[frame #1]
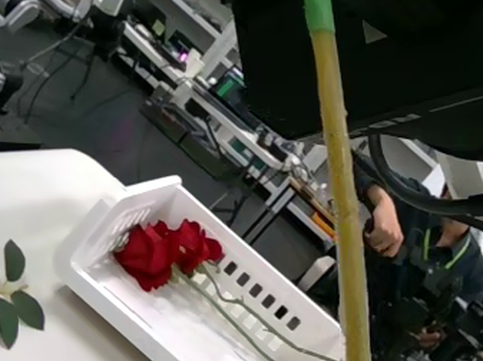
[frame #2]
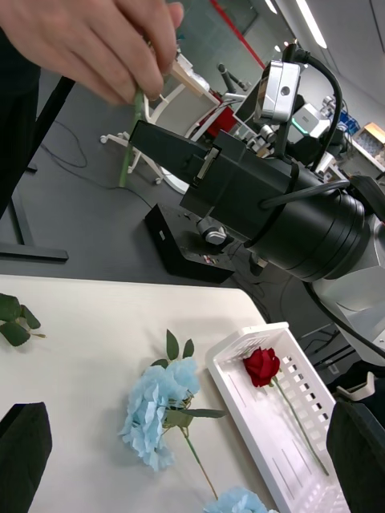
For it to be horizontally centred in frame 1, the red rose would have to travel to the right.
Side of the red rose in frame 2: right.
